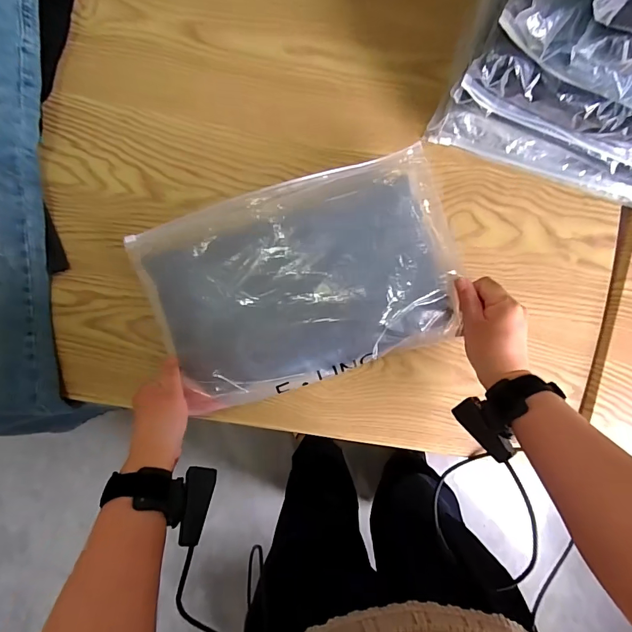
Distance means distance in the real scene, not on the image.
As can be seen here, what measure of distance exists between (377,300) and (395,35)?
1.162 ft

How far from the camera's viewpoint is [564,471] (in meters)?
0.331

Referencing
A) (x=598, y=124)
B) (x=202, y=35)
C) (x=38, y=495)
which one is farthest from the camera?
(x=38, y=495)

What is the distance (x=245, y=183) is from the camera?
0.504 metres

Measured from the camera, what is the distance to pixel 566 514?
335 mm

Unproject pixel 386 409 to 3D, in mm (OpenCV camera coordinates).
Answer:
(87, 116, 501)

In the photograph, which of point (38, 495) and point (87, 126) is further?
point (38, 495)

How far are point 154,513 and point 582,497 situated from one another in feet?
1.173

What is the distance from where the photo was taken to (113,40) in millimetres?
498

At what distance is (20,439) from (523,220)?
141.4cm

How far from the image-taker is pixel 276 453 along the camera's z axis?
1.255m

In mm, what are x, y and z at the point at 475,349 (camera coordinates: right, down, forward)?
(163, 34, 415)

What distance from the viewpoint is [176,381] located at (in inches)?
16.89

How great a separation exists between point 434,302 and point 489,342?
0.228ft

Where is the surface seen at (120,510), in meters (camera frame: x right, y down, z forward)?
(-0.163, 0.162, 0.337)

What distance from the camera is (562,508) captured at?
0.339 meters

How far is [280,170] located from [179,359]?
26.0 centimetres

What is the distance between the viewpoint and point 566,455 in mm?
333

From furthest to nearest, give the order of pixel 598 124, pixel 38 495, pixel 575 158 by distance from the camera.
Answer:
pixel 38 495 → pixel 575 158 → pixel 598 124

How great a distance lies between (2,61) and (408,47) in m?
0.467

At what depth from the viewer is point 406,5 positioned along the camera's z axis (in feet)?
1.683

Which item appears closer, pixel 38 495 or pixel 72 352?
pixel 72 352
